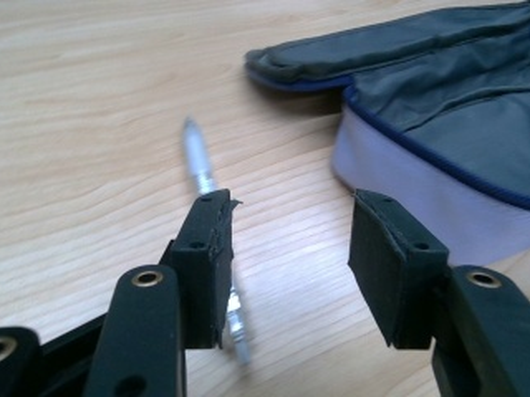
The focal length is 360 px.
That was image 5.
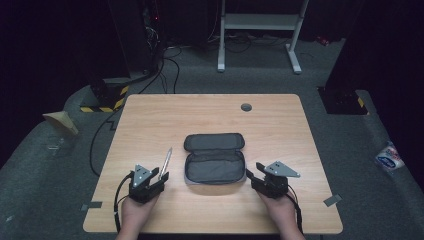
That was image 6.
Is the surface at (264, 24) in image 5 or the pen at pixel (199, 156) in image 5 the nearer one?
The pen at pixel (199, 156) in image 5.
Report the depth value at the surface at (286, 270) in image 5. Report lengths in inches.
Approximately 6.2 inches.
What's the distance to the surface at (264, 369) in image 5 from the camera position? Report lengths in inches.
Approximately 5.1 inches.
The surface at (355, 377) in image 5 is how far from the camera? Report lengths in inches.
Approximately 5.1 inches.
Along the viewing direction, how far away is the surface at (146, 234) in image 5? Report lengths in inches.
Approximately 6.5 inches.
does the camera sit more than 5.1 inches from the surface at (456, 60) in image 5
Yep.
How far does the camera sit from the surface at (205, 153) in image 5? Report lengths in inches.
Approximately 7.7 inches.
